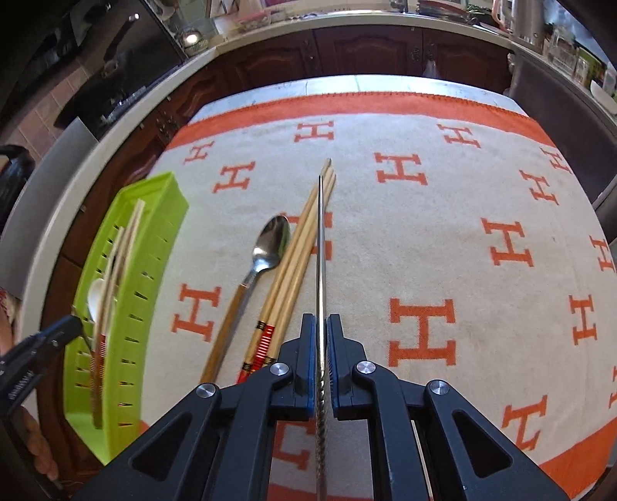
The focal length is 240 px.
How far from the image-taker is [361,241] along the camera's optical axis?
0.583 ft

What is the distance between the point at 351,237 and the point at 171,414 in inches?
6.35

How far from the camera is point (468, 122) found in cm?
22.6

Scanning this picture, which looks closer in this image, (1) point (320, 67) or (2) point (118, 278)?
(2) point (118, 278)

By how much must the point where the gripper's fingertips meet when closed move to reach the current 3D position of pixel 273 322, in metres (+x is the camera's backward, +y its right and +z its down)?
(-0.027, -0.033, 0.003)

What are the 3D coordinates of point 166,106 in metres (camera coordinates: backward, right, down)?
(-0.415, -0.401, -0.414)

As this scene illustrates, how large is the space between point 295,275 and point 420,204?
118 millimetres

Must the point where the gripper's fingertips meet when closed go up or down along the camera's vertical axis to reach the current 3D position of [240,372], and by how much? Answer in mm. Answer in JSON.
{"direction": "down", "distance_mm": 38}

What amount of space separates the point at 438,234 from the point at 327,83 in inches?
13.61

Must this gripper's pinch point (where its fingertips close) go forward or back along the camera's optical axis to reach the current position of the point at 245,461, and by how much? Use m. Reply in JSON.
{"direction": "back", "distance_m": 0.090}

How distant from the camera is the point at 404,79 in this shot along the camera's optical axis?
0.31 meters

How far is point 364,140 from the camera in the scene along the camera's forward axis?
230 mm

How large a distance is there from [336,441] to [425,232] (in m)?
0.16

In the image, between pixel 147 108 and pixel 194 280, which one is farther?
pixel 147 108

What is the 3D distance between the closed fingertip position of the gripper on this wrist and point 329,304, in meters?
0.03

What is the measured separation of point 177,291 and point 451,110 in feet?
1.32

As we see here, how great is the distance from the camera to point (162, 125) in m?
0.43

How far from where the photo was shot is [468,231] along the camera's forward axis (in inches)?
6.47

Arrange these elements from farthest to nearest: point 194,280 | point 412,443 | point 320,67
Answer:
point 320,67
point 194,280
point 412,443

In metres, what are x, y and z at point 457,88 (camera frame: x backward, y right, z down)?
(-0.282, 0.250, -0.319)

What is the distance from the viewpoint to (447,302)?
0.477ft

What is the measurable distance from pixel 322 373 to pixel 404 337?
6.0 centimetres

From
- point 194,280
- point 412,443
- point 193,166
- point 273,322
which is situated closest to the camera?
point 412,443

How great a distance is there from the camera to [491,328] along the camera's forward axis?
0.427ft

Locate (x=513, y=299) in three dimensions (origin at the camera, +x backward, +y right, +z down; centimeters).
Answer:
(-13.4, 14.8, 2.6)

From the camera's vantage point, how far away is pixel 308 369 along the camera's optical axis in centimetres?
8.2
